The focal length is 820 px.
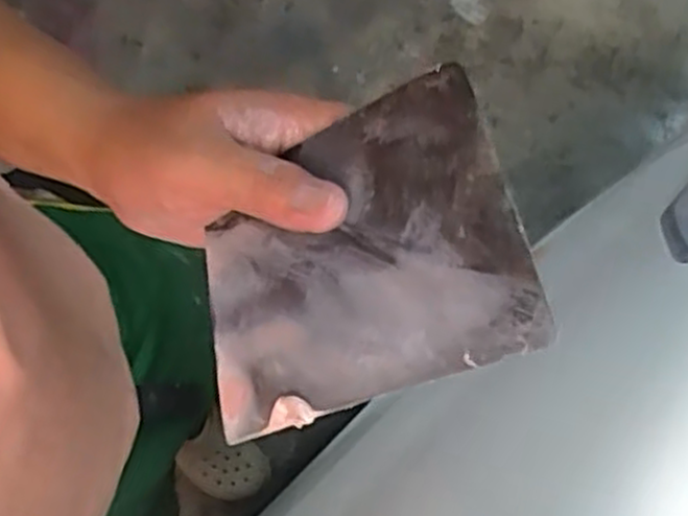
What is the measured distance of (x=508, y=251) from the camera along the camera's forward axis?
0.243 m

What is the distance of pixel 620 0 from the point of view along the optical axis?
155.6 centimetres

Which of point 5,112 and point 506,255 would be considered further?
point 5,112

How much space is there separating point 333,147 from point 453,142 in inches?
1.99

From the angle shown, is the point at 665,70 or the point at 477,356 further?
the point at 665,70

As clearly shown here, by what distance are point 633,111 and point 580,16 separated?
20.6cm

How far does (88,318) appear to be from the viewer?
474 mm

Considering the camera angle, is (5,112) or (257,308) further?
(5,112)

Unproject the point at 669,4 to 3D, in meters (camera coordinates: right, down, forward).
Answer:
(0.616, -0.479, 1.524)

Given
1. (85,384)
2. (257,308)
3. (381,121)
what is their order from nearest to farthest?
(381,121)
(257,308)
(85,384)

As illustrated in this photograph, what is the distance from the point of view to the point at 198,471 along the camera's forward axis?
138.3 centimetres

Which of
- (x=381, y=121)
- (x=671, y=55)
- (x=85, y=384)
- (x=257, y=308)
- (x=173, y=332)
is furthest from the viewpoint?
(x=671, y=55)

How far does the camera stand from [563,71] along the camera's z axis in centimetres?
155.5

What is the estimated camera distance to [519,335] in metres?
0.236

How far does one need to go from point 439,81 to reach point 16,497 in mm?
265

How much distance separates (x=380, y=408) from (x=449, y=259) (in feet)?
1.350

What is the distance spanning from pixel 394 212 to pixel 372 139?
2.8 cm

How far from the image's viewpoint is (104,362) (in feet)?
1.568

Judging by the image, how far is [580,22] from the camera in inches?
60.62

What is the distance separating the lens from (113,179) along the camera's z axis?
305 millimetres

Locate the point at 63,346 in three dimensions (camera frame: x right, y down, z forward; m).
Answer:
(-0.145, 0.045, 0.426)

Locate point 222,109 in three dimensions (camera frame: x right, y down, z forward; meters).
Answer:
(-0.044, -0.054, 0.296)

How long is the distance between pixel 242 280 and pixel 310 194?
5.8 cm
